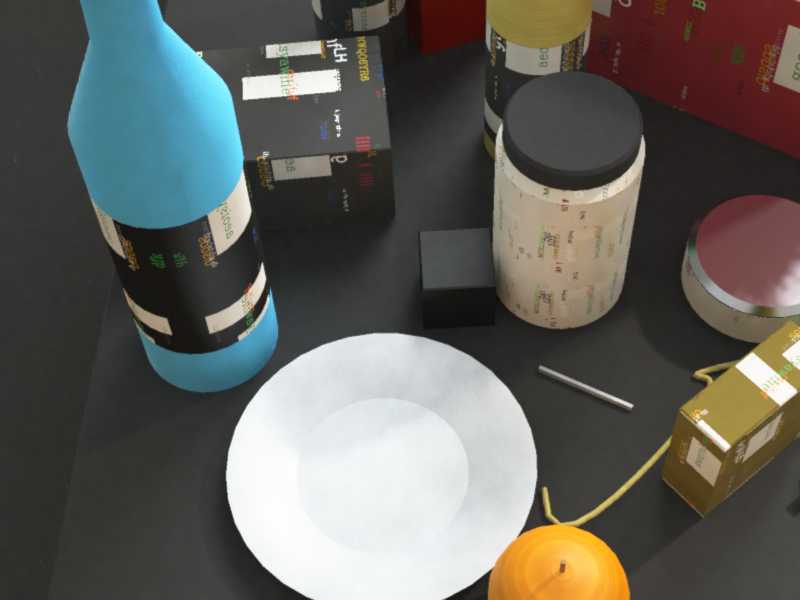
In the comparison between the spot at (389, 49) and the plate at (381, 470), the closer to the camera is the plate at (381, 470).
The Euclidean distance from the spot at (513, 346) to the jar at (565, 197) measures 123 mm.
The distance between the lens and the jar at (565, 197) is 674 mm.
